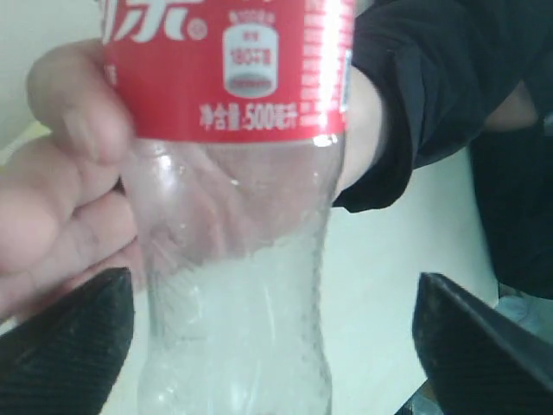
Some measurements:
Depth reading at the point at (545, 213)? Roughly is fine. 22 in.
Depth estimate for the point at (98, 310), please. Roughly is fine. 4 in.
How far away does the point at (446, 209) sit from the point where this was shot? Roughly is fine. 22 in.
